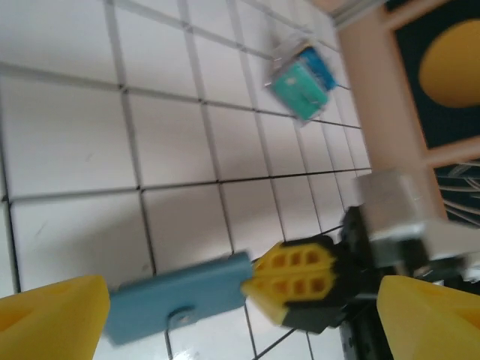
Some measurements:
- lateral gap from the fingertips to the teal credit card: Right 88 mm
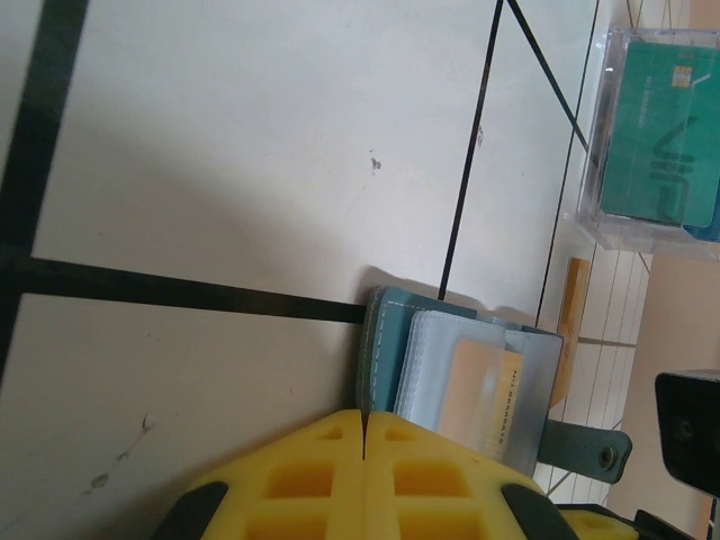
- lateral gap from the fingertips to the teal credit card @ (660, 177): Right 143 mm
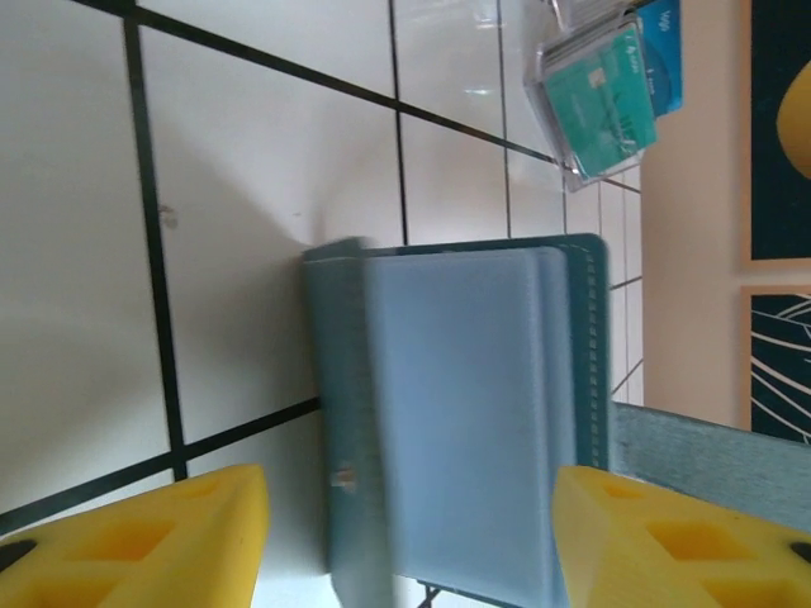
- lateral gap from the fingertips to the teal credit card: Right 115 mm
